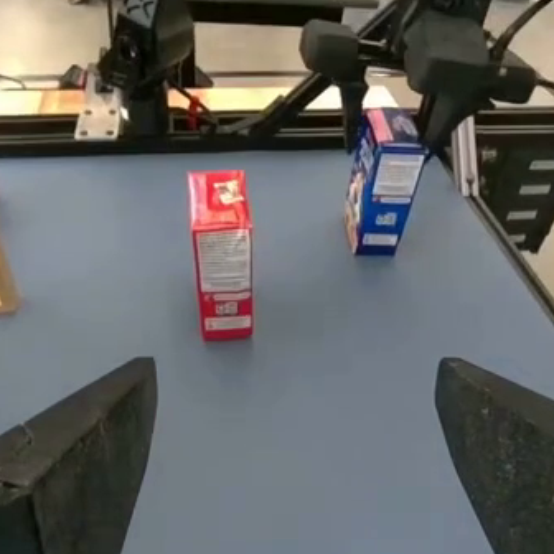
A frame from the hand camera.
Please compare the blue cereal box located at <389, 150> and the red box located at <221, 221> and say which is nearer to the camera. red box
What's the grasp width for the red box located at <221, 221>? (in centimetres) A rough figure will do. 4
